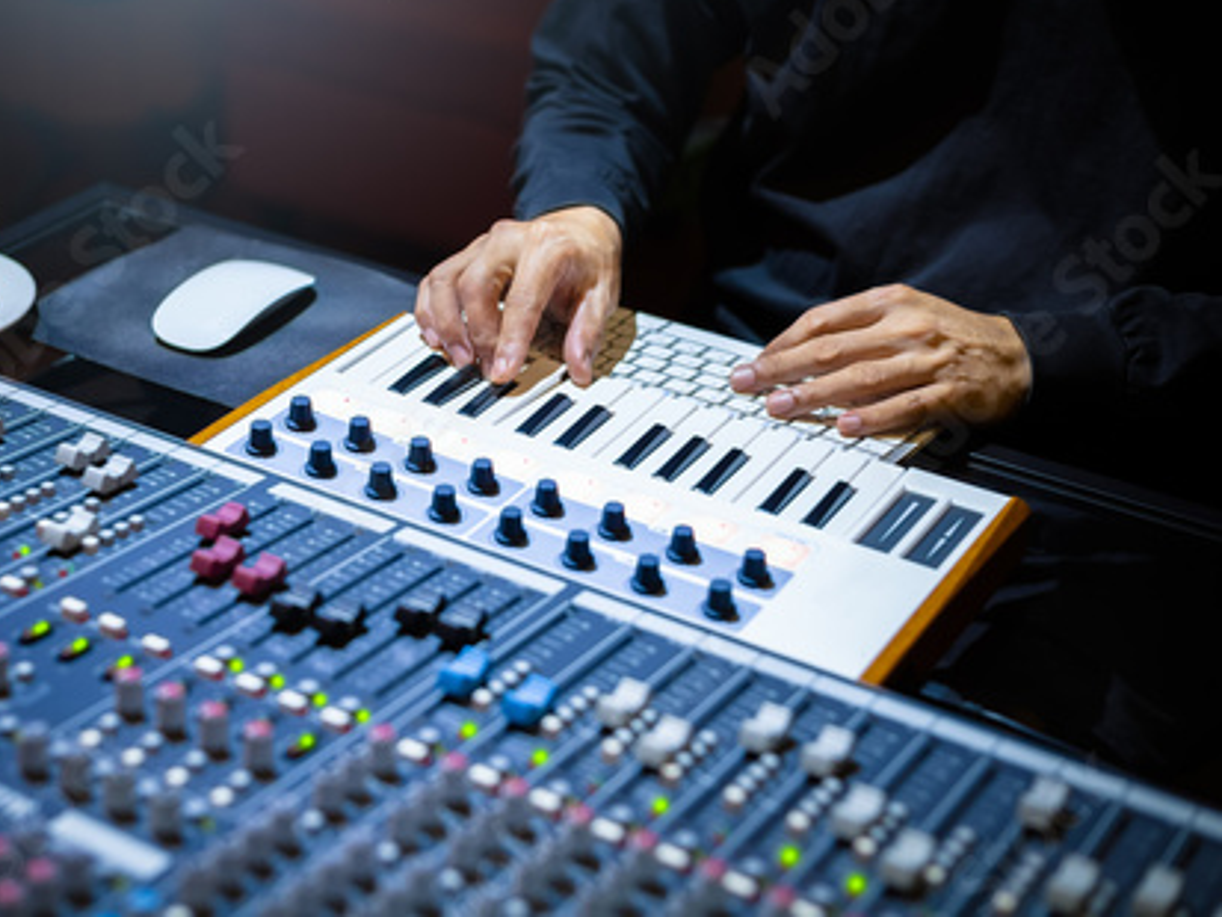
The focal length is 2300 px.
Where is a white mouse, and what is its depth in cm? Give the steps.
Pixel: (223, 303)
Edges: (155, 332), (312, 276)
Apparent size = sqrt((312 - 155)^2 + (332 - 276)^2) = 167 px
Actual size ≈ 9.9 cm
Distance from the camera = focal length * actual size / apparent size = 2300 * 9.9 / 167 = 136.3 cm
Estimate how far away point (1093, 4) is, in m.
1.358
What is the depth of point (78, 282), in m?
1.414
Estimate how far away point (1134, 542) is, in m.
1.221
